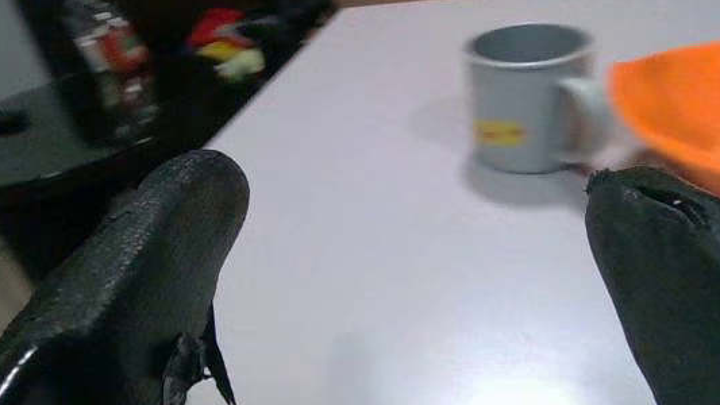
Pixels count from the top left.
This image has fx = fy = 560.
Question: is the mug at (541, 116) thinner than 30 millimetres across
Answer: nope

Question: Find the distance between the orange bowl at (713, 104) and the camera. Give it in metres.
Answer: 0.348 metres

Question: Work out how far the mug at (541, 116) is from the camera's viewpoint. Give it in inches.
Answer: 13.0 inches

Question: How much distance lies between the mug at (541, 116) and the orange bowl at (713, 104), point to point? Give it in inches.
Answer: 4.6 inches

